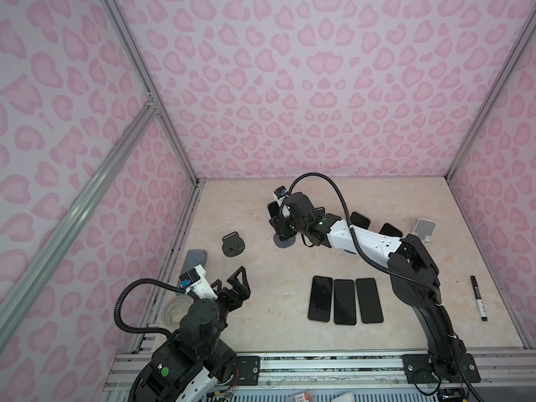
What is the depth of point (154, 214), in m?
0.970
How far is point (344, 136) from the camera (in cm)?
110.2
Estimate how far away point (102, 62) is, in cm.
72.6
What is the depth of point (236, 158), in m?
1.171
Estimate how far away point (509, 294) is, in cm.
93.9
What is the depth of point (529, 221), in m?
0.852
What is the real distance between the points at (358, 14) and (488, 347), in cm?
106.7
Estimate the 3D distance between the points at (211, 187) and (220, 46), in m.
0.578
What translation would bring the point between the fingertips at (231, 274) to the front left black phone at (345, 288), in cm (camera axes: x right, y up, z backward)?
33.5, -9.3, -17.0
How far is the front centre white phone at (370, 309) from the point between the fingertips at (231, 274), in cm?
45.0
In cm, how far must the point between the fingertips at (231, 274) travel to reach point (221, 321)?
15.1
